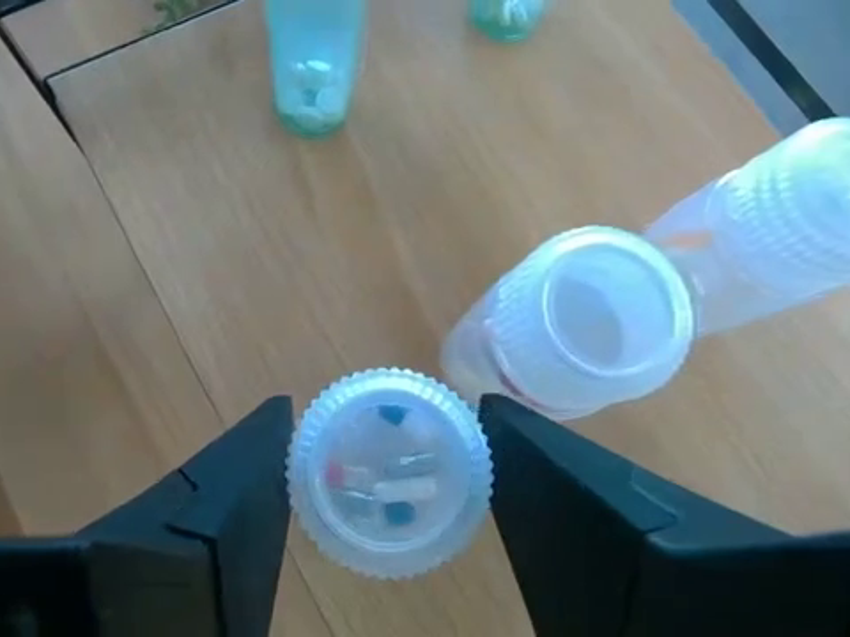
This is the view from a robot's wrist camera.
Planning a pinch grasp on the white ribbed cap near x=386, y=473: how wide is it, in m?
Close to 0.032 m.
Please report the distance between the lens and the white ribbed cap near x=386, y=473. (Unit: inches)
Roughly 3.5 in.
